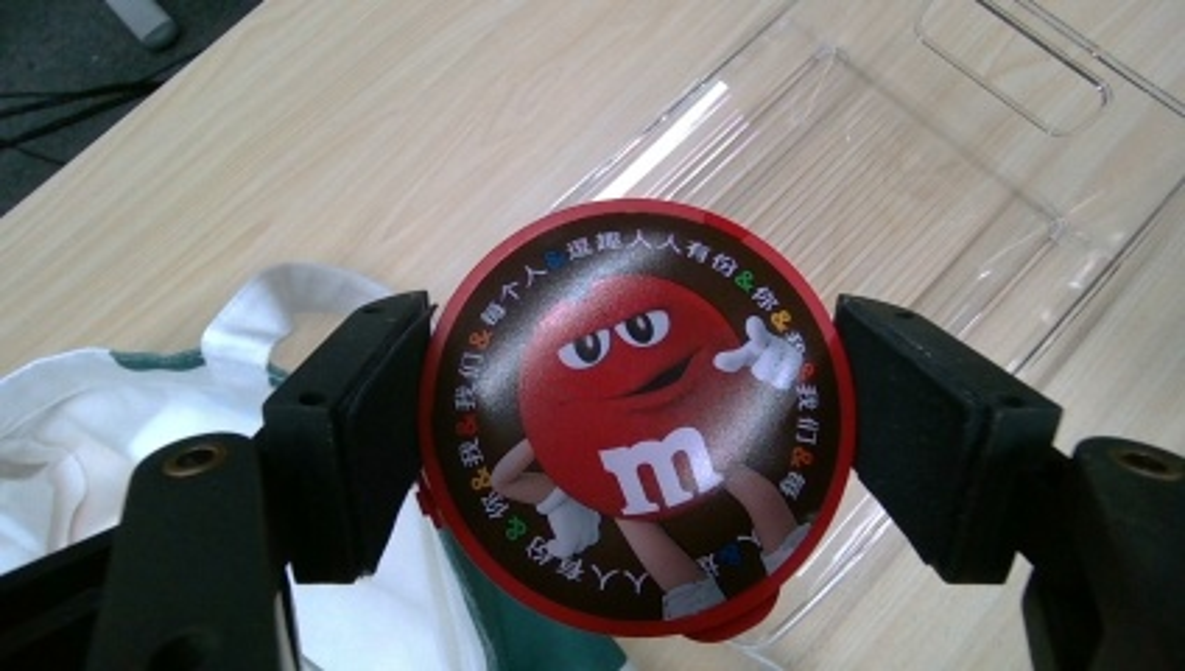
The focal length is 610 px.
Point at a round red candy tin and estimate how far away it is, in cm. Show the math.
Pixel: (638, 420)
Edge pixels: (621, 634), (654, 202)
Size in pixels = √((654 − 621)² + (634 − 202)²) = 433 px
Physical size ≈ 5.8 cm
Depth = focal length × physical size / size in pixels = 610 × 5.8 / 433 = 8.2 cm
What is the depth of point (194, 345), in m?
0.31
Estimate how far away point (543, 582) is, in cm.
7.7
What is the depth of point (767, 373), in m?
0.08
